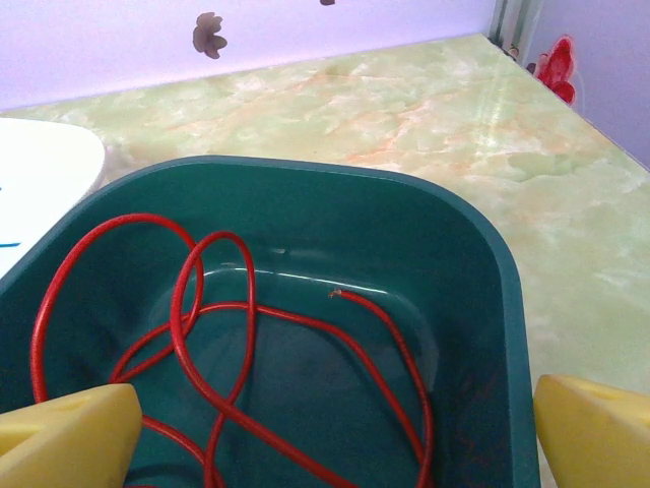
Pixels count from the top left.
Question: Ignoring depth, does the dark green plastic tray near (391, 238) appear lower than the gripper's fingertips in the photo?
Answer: no

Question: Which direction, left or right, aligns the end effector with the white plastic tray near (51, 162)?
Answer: left

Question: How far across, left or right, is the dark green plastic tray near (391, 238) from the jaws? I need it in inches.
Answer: 1.0 inches right

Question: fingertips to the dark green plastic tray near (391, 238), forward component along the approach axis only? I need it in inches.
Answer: 3.2 inches

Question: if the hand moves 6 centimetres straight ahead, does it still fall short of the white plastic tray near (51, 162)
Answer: yes

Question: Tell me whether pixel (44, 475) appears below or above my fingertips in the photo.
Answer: below

